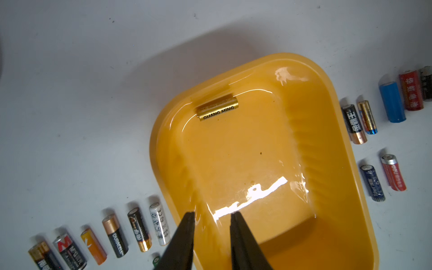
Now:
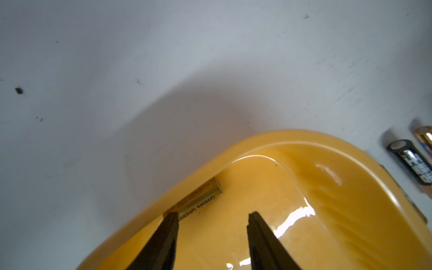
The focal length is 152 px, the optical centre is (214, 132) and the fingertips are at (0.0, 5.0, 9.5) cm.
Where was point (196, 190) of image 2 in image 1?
[220, 98]
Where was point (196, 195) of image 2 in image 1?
[222, 103]
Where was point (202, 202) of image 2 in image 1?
[225, 108]
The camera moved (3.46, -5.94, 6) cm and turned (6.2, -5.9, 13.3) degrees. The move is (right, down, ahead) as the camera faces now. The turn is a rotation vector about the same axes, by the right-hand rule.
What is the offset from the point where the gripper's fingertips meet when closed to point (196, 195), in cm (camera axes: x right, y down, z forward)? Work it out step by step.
Same point in image 1: (222, 103)
Lens distortion: small
With the camera's turn undone = (222, 103) rotated by (-6.2, 5.9, -13.3) degrees = (232, 117)
Shift in y = 117 - 195 = -78 px
Pixels from centre = 117 - 132 = -15 px
Depth = (focal length * move down - pixels from centre * move ahead) / shift = (152 * (-5.94) - (-15) * 6) / (-78) = (-902.88 - (-90)) / (-78) = -812.88 / (-78) = 10.4 cm
Right of the camera ≈ -1.2 cm
Down from the camera ≈ 4.1 cm
Offset = (right, down, depth) - fingertips = (-1.2, 4.1, 10.4) - (0.0, 5.0, 9.5) = (-1.2, -0.9, 0.9) cm
Would closing now pinch that exact spot? maybe
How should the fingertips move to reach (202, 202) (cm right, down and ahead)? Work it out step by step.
Same point in image 1: (225, 108)
Lens distortion: small, but non-square pixels can throw off triangulation
Depth ≈ 11.2 cm
Right of the camera ≈ -0.9 cm
Down from the camera ≈ 4.8 cm
Offset = (right, down, depth) - fingertips = (-0.9, 4.8, 11.2) - (0.0, 5.0, 9.5) = (-0.9, -0.2, 1.7) cm
Would closing now pinch that exact spot? no
